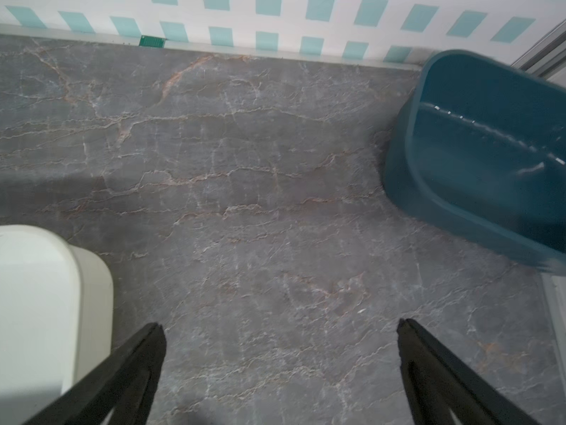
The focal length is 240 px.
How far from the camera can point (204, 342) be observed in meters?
0.21

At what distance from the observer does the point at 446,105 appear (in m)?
0.29

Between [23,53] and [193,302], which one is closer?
[193,302]

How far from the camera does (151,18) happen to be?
287 mm

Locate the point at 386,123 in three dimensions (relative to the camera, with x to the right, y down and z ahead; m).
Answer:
(0.126, -0.102, 0.290)

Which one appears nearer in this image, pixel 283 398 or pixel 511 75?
pixel 283 398

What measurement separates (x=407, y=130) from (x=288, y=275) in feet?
0.54

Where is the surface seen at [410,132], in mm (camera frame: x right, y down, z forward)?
(113, -66, 210)

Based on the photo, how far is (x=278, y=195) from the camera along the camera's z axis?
25.3cm

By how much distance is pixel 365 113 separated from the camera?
29.0 centimetres

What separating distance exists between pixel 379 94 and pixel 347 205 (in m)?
0.15

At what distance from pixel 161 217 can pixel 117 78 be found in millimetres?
168

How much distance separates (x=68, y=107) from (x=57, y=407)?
0.30 meters

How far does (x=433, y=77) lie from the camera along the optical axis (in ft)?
0.85

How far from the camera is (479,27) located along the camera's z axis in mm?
294

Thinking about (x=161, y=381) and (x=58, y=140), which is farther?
(x=58, y=140)

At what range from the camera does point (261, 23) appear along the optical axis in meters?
0.29

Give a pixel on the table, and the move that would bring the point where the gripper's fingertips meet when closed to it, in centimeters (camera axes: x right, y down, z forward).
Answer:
(238,183), offset (-4.6, -7.7, 15.5)
